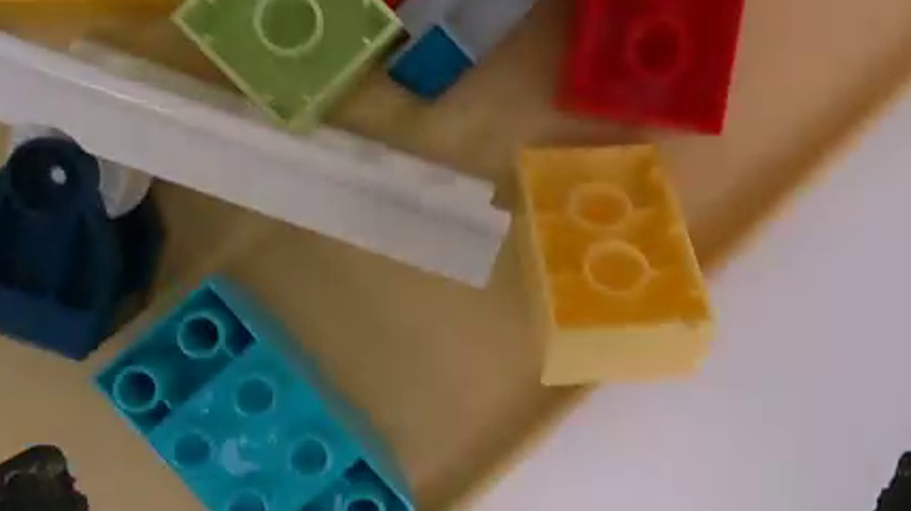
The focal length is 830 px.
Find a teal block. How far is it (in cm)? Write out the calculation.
Pixel: (254, 439)
Edge pixels: (196, 497), (321, 385)
Size in pixels = √((321 − 196)² + (497 − 385)²) = 168 px
Actual size ≈ 3.4 cm
Distance = focal length × actual size / size in pixels = 830 × 3.4 / 168 = 16.8 cm
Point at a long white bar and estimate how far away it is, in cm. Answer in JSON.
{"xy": [233, 147], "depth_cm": 14.3}
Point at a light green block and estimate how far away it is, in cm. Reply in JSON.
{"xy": [288, 15], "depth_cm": 16.4}
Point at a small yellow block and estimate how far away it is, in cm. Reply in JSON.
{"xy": [614, 269], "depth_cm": 16.4}
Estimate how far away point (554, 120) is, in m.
0.190
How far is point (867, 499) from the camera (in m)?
0.202
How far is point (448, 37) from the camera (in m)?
0.173
